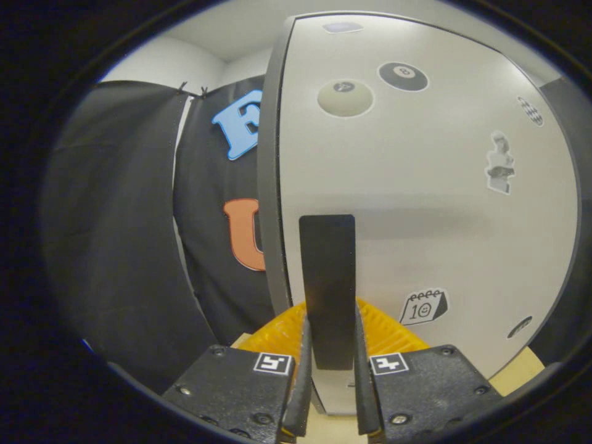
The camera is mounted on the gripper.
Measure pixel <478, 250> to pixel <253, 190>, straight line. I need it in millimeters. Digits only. 807
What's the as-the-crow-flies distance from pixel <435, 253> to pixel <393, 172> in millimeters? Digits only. 77
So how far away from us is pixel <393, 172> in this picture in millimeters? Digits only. 128
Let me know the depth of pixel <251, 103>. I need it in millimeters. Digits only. 805
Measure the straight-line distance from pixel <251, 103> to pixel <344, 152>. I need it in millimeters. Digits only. 934
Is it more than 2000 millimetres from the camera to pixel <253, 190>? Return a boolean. false
